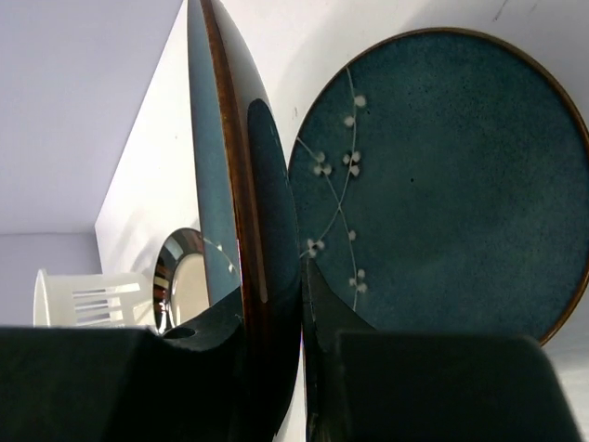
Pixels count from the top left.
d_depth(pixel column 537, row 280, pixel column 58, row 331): 14 centimetres
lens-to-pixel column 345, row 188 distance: 28 centimetres
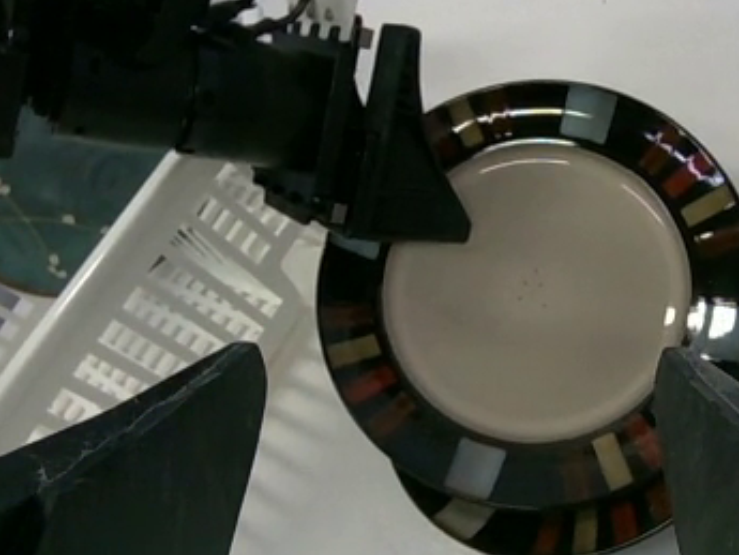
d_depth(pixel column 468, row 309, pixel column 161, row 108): 11 centimetres
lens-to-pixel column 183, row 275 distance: 51 centimetres
